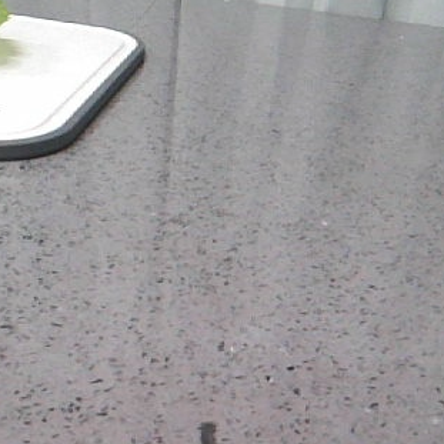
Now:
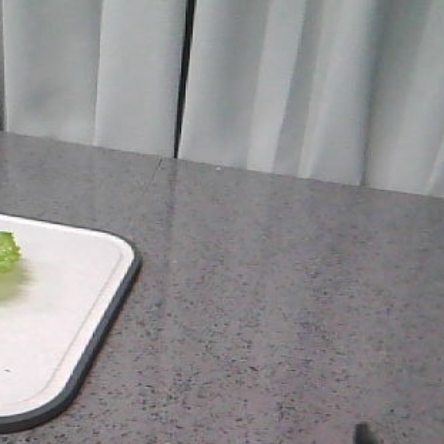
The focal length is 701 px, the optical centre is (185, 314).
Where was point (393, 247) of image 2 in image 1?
[420, 60]
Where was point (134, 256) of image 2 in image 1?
[139, 45]
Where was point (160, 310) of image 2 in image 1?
[169, 88]
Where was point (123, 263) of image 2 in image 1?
[126, 48]
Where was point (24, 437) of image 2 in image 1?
[18, 165]
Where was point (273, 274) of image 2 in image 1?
[292, 71]
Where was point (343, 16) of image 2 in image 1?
out of view
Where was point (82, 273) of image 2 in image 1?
[80, 53]
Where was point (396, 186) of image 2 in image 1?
[419, 19]
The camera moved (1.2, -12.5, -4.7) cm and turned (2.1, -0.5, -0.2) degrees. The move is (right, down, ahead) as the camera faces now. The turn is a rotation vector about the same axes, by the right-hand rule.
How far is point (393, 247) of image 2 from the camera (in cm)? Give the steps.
Same point in image 1: (420, 60)
Lens distortion: small
Corrected for the turn = (420, 60) rotated by (-2.1, 0.5, 0.2) degrees = (425, 89)
Shift in y = 89 − 247 = -158 px
Pixels from centre = 89 − 314 = -225 px
Depth = (focal length × move down − pixels from centre × move ahead) / shift = (701 × (-12.5) − (-225) × (-4.7)) / (-158) = (-8762.5 − 1057.5) / (-158) = -9820 / (-158) = 62.2 cm
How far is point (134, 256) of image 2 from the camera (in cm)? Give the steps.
Same point in image 1: (139, 45)
Lens distortion: small
Corrected for the turn = (139, 45) rotated by (-2.1, 0.5, 0.2) degrees = (147, 74)
Shift in y = 74 − 256 = -182 px
Pixels from centre = 74 − 314 = -240 px
Depth = (focal length × move down − pixels from centre × move ahead) / shift = (701 × (-12.5) − (-240) × (-4.7)) / (-182) = (-8762.5 − 1128) / (-182) = -9890.5 / (-182) = 54.3 cm
